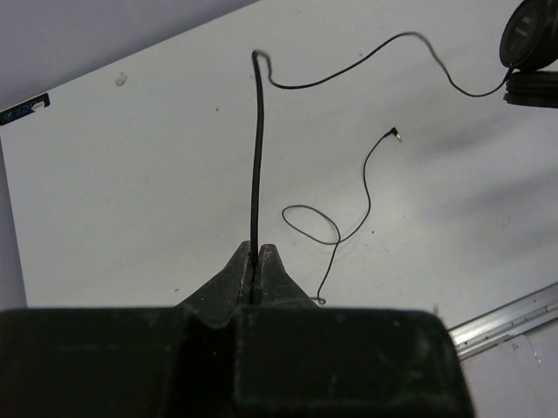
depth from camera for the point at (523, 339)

46.6 cm.

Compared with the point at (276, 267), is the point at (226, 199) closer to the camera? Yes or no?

No.

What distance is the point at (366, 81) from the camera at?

61.6 cm.

